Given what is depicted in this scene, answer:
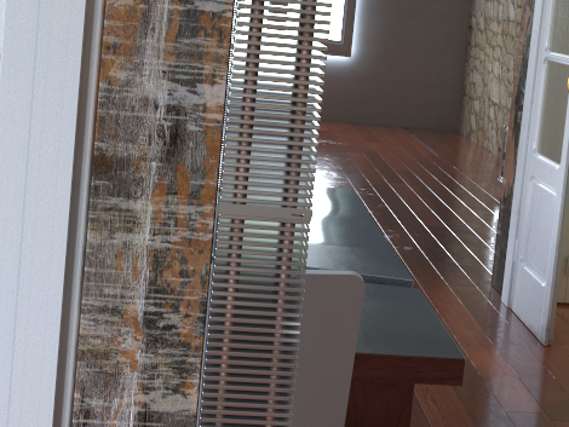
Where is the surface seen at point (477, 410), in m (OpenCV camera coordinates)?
(0.65, 0.66, 3.70)

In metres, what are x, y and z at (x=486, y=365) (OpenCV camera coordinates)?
(0.77, 0.57, 4.14)

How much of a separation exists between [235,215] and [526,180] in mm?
3657

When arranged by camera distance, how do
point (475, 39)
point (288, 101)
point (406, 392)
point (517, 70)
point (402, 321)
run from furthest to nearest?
point (475, 39) → point (517, 70) → point (406, 392) → point (402, 321) → point (288, 101)

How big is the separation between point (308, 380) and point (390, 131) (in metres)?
9.03

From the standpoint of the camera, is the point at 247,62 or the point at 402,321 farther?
the point at 402,321

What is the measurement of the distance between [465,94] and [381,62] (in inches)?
36.7

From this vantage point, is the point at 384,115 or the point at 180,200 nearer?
the point at 180,200

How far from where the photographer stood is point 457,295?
5.05 meters

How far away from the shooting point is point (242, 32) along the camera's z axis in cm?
125

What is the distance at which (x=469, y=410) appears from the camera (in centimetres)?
369

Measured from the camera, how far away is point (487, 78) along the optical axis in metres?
10.2

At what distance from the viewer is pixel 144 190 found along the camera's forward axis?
1314 millimetres

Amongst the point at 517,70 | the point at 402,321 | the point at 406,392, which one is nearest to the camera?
the point at 402,321

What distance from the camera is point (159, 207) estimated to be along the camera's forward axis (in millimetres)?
1319

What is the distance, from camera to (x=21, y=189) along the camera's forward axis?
1.32 meters

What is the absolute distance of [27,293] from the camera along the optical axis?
134 cm

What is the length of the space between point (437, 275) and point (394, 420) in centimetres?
278

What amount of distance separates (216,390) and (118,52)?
43cm

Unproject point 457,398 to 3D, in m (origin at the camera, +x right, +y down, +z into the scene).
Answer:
(0.60, 0.63, 3.79)

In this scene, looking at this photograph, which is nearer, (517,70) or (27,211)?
(27,211)

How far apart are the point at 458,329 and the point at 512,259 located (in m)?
0.53

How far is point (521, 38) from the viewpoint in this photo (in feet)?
16.4
